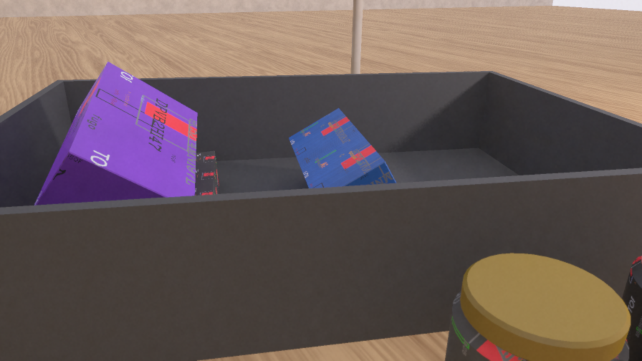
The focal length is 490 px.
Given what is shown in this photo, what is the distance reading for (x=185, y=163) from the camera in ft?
1.469

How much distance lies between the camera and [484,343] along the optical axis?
0.237 metres

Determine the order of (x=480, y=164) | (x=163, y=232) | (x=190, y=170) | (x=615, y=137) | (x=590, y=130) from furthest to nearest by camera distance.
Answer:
(x=480, y=164), (x=590, y=130), (x=615, y=137), (x=190, y=170), (x=163, y=232)

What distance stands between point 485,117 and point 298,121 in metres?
0.282

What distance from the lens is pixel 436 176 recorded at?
2.124ft

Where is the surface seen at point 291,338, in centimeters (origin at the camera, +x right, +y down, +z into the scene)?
(-2.0, 11.1, 34.4)

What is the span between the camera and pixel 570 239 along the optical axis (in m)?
0.356

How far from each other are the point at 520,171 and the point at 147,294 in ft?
1.690

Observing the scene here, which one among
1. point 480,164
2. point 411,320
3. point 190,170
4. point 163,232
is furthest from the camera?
point 480,164

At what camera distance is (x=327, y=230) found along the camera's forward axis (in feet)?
1.036

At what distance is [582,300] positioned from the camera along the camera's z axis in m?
0.243

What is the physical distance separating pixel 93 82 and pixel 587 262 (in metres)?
0.582

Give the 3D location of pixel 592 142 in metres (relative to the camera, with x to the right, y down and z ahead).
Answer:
(0.288, -0.041, 0.517)

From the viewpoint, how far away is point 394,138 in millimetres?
727

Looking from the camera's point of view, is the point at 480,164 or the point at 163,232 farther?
the point at 480,164

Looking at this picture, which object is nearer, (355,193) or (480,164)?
(355,193)

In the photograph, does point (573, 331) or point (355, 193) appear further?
point (355, 193)

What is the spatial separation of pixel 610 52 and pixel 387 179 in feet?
5.839

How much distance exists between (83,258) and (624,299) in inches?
12.55

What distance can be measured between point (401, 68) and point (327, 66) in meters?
0.218

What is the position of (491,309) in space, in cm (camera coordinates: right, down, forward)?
(8.2, 6.2, 23.5)

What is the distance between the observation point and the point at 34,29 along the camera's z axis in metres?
2.328

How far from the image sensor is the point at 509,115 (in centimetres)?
66.9
